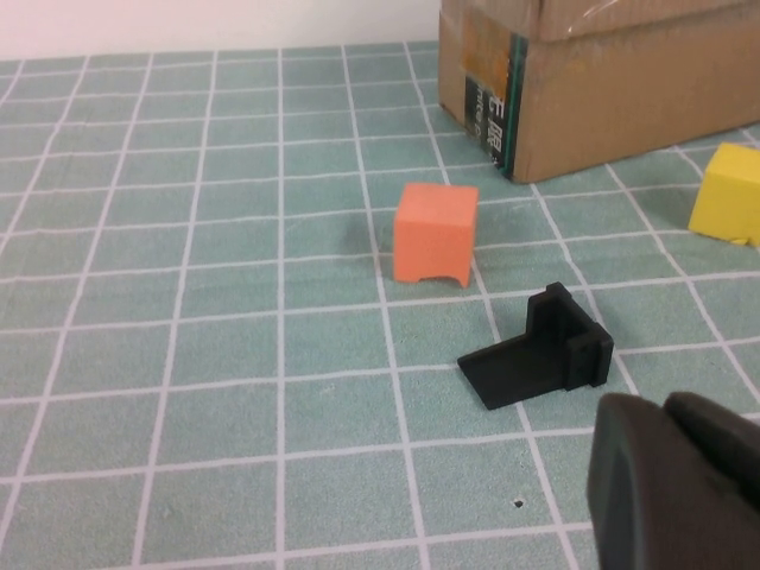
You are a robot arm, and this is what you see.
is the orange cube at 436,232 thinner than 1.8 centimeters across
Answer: No
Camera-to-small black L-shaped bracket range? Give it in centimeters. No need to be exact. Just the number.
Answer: 31
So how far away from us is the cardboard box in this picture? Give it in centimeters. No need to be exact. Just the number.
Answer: 38
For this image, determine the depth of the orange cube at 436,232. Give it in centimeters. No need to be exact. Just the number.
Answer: 33
